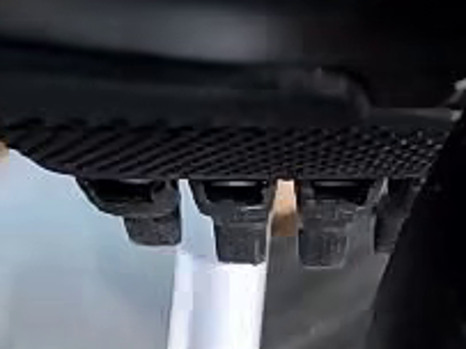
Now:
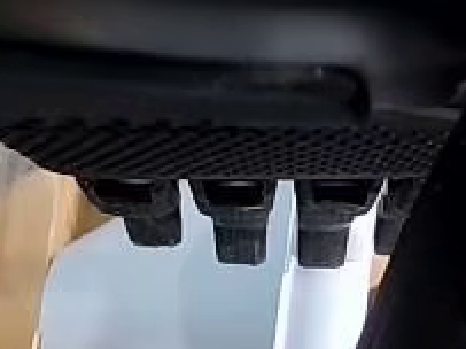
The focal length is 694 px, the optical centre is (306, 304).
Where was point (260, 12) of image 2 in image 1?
on the gripper
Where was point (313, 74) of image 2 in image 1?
on the gripper
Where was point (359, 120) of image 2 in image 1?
on the gripper
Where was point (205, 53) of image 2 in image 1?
on the gripper
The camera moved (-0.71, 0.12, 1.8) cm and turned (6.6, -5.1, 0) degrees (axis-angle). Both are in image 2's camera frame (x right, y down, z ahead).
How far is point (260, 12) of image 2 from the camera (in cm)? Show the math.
In image 1: it moves with the camera, so can't triangulate
Depth ≈ 5.4 cm
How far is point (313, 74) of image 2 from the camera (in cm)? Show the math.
In image 1: it moves with the camera, so can't triangulate
Depth ≈ 6.1 cm
